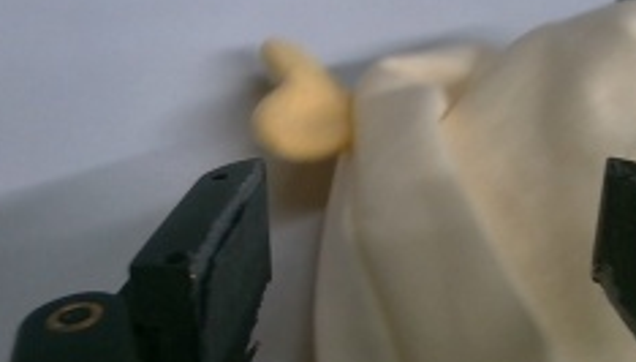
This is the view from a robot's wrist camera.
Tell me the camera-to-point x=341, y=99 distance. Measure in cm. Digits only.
17.5
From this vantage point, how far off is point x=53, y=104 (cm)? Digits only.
13.8
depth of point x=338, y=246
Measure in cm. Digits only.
14.9
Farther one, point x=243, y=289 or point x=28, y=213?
point x=28, y=213
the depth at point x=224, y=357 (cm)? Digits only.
7.9
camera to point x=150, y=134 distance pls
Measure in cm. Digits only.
15.0
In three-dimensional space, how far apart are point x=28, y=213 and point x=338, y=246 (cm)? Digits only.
6.8
